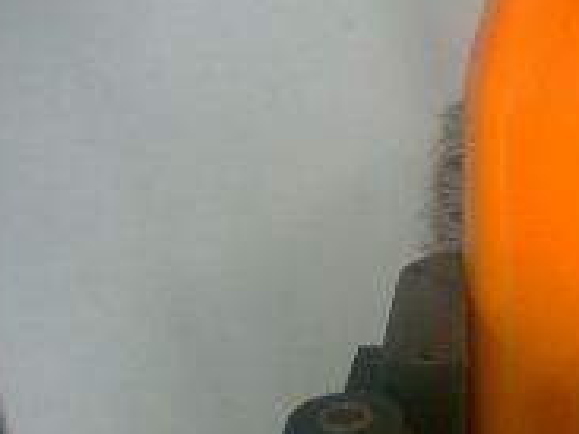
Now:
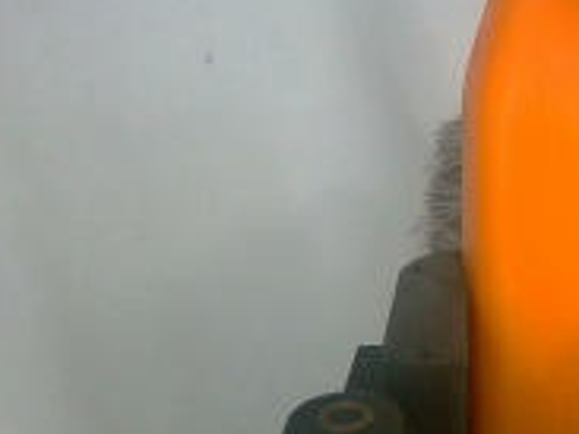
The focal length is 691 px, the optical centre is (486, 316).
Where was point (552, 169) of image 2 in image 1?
moved
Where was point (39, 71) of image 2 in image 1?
out of view
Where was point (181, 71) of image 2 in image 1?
out of view
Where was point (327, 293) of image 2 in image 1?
out of view
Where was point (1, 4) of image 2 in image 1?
out of view
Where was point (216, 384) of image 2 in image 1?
out of view
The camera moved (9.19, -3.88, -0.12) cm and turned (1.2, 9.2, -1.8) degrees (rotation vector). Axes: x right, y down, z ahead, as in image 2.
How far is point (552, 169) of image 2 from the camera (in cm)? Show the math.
In image 1: it moved, so can't triangulate
Estimated depth ≈ 8.0 cm
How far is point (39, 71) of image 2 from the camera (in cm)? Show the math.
In image 1: out of view, so can't triangulate
Estimated depth ≈ 18.6 cm
